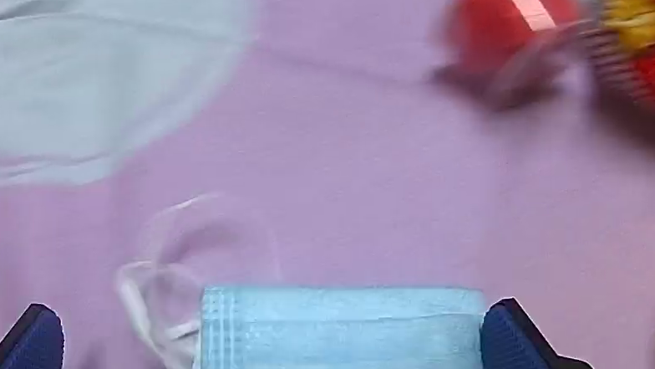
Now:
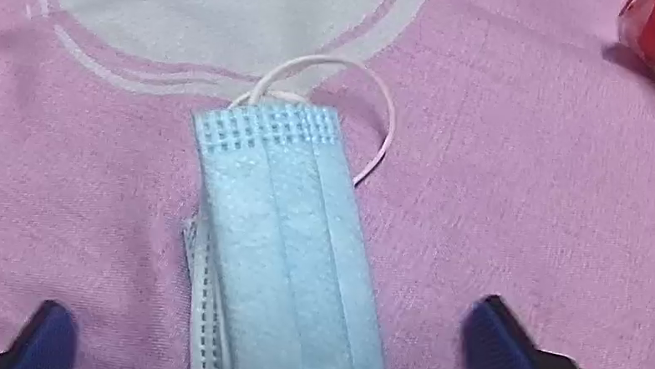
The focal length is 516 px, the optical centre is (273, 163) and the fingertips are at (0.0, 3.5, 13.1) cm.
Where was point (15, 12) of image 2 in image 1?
out of view
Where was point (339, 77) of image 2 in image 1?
[144, 152]
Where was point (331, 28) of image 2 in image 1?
[148, 104]
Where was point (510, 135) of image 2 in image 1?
[297, 188]
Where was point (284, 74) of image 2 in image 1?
[100, 155]
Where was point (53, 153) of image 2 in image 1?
out of view
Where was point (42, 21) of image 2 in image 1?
out of view
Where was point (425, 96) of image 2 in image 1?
[219, 159]
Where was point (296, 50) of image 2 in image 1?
[113, 130]
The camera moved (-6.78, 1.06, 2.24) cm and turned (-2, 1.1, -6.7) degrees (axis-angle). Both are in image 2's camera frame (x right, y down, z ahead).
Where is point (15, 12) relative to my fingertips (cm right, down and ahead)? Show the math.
Same point in image 1: out of view, so can't triangulate
Estimated depth ≈ 16.7 cm
Right of the camera ≈ -9.5 cm
Down from the camera ≈ -5.5 cm
Offset = (right, down, depth) − fingertips = (-9.5, -5.5, 16.7) − (0.0, 3.5, 13.1) = (-9.5, -9.0, 3.6) cm
Between the fingers? no
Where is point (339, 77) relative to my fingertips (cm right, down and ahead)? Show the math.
Same point in image 1: (144, 152)
Lens distortion: small
With the camera's turn undone = (144, 152) rotated by (2, -1.1, 6.7) degrees = (136, 118)
Disparity in x = 136 − 339 = -203 px
Pixels from centre = 136 − 273 = -137 px
Depth = (focal length × move right − pixels from centre × move ahead) / disparity = (516 × (-6.78) − (-137) × 2.24) / (-203) = (-3498.48 − (-306.88)) / (-203) = -3191.6 / (-203) = 15.7 cm
Right of the camera = (x − centre x) × depth / focal length = (339 − 273) × 15.7 / 516 = 2.0 cm
Down from the camera = (y − centre y) × depth / focal length = (77 − 163) × 15.7 / 516 = -2.6 cm
Offset = (right, down, depth) − fingertips = (2.0, -2.6, 15.7) − (0.0, 3.5, 13.1) = (2.0, -6.1, 2.6) cm
Between the fingers? no
